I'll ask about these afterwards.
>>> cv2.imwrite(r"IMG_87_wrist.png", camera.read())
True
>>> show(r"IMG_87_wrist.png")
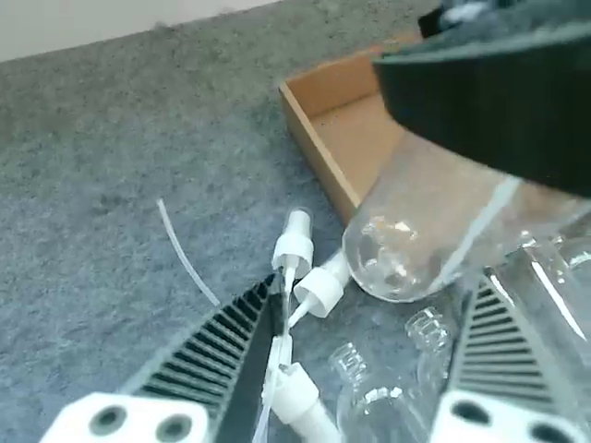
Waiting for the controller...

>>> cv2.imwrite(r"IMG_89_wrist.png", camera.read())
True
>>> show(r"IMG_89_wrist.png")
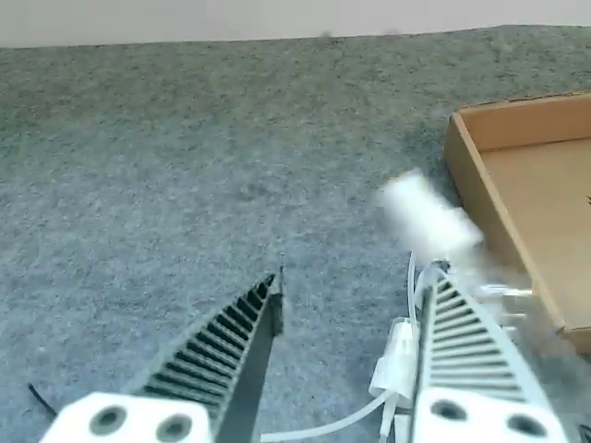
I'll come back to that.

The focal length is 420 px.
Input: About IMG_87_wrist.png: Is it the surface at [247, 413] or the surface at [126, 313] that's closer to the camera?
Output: surface at [247, 413]
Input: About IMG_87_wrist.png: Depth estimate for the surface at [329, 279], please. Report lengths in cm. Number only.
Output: 22.3
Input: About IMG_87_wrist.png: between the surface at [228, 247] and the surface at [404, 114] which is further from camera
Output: surface at [228, 247]
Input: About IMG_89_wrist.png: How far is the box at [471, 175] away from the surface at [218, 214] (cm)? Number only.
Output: 16.7
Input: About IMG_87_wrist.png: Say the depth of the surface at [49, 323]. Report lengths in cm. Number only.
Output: 24.6
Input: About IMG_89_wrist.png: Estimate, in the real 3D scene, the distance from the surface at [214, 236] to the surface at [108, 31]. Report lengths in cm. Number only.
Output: 28.9
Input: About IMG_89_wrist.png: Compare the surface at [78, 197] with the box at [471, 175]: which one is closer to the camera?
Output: box at [471, 175]
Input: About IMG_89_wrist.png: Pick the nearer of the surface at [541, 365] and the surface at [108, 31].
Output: surface at [541, 365]
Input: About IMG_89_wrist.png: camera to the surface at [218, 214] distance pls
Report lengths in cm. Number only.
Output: 29.3
